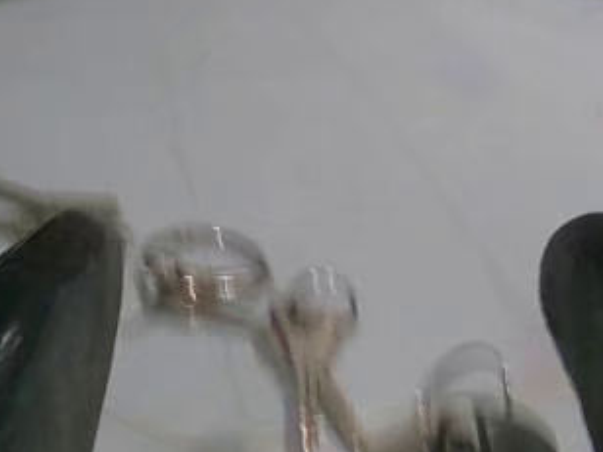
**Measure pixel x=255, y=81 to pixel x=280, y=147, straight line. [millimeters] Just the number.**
84

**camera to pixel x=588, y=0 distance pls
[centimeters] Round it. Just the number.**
89

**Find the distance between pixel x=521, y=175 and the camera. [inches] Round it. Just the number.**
15

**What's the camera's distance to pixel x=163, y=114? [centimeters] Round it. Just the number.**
38

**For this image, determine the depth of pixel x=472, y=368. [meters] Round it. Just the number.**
0.25

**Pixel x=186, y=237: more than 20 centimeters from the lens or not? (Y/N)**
Y.

